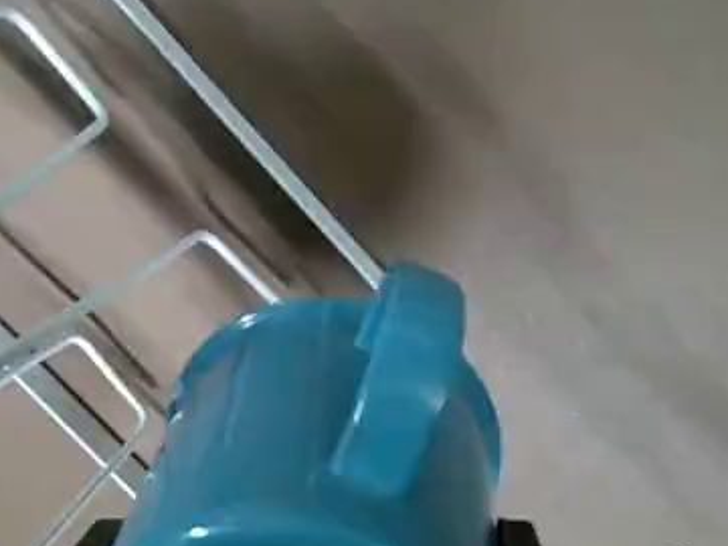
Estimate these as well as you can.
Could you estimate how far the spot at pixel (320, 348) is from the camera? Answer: Depth: 0.145 m.
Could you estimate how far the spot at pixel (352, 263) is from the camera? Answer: Depth: 0.257 m.
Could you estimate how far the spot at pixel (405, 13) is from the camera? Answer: Depth: 0.234 m.
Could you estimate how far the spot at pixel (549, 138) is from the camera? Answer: Depth: 0.241 m.
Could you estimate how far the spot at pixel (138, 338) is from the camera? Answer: Depth: 0.283 m.
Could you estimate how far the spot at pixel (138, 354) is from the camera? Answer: Depth: 0.285 m.
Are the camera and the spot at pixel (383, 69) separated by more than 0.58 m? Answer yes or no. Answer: No.
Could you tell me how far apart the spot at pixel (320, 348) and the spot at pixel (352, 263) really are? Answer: Somewhere around 0.113 m.
